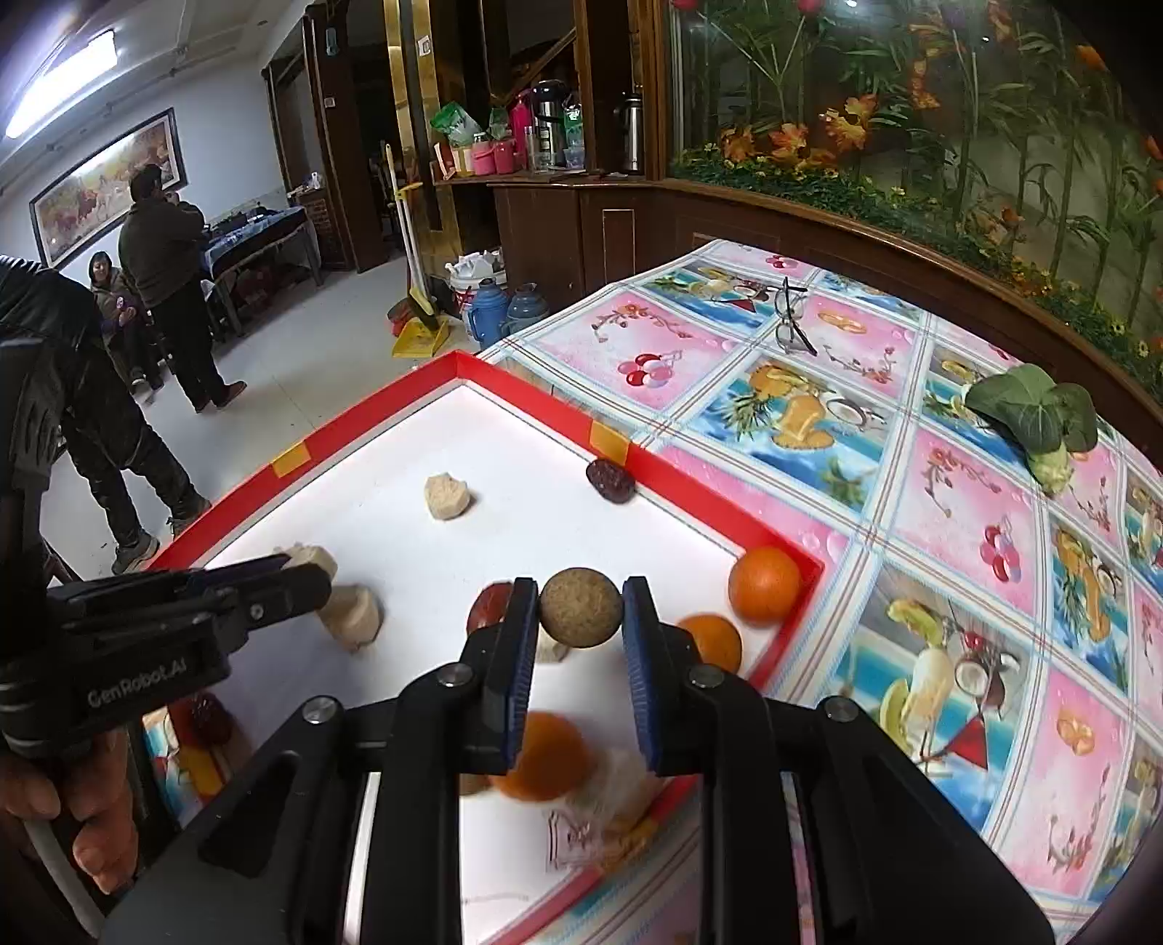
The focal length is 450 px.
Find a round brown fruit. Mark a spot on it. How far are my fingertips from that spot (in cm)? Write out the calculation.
Where the fingertips would meet: pixel (579, 602), depth ~ 12.9 cm
Round brown fruit: pixel (580, 608), depth ~ 11.2 cm
Ahead = object depth - fingertip depth = 11.2 - 12.9 = -1.7 cm
Right of the fingertips ~ 0.0 cm
Down from the fingertips ~ -0.4 cm
Distance = sqrt(ahead**2 + right**2 + down**2) = sqrt((-1.7)**2 + 0.0**2 + (-0.4)**2) = 1.7 cm
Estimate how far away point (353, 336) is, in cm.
204.9
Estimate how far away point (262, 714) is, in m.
0.139
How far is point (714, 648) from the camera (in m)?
0.141
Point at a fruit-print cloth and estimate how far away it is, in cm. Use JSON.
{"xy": [946, 509], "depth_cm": 20.3}
